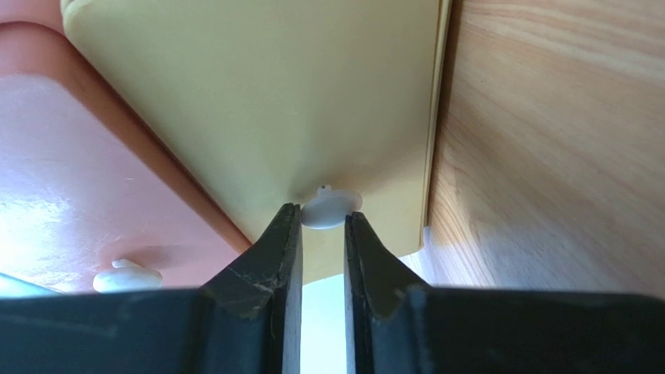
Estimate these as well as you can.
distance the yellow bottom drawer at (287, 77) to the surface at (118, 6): 37 mm
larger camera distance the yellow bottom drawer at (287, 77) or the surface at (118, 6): The yellow bottom drawer at (287, 77)
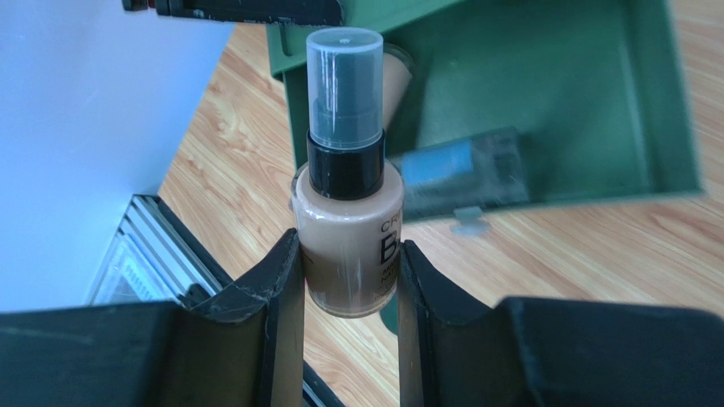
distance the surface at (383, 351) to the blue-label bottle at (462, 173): 286 mm
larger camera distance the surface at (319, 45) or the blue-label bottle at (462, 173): The blue-label bottle at (462, 173)
